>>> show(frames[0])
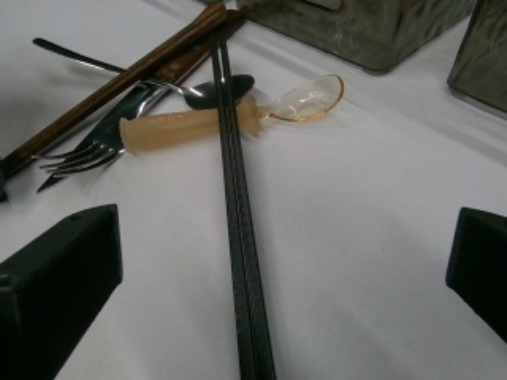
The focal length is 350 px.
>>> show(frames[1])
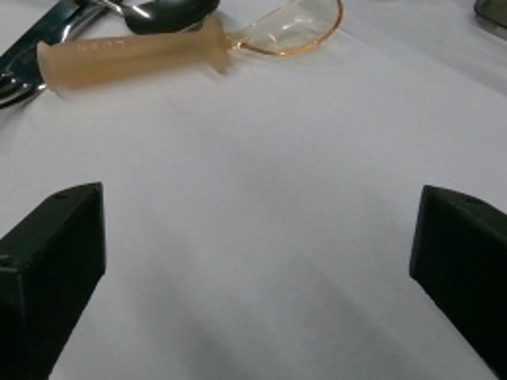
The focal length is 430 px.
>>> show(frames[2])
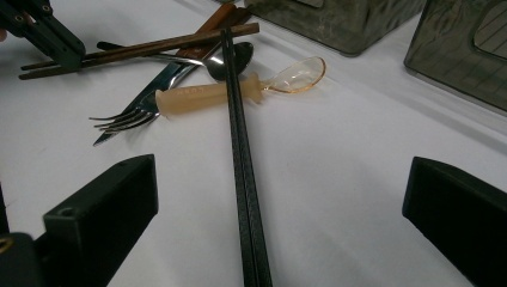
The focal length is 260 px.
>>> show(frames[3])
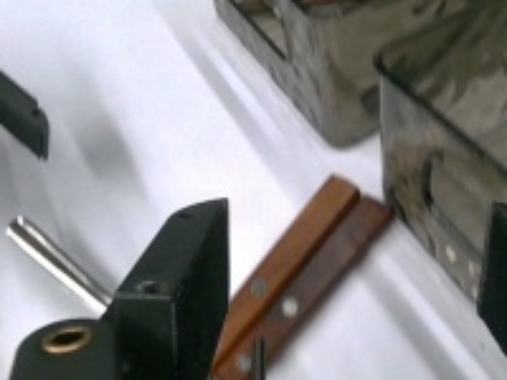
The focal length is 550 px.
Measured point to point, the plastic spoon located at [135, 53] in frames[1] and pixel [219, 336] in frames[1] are 0.12 m apart.
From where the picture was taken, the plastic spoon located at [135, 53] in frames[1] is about 0.17 m away.
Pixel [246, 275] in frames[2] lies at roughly 0.12 m from the camera.
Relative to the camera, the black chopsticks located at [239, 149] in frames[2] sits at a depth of 0.16 m.
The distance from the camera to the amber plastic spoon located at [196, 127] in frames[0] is 0.20 m.
